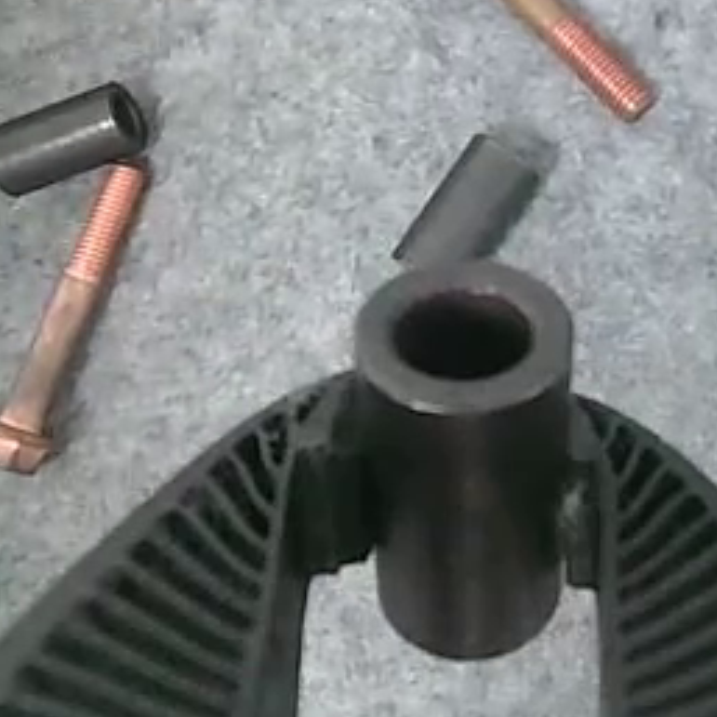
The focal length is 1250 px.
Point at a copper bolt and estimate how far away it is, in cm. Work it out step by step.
Pixel: (18, 444)
Edge pixels: (5, 467), (145, 178)
Size in the image = sqrt((145 - 5)^2 + (467 - 178)^2) = 321 px
Physical size ≈ 7.3 cm
Distance from the camera = focal length * physical size / size in the image = 1250 * 7.3 / 321 = 28.4 cm
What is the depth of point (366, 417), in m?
0.12
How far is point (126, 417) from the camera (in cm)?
29.5
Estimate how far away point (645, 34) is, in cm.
29.1
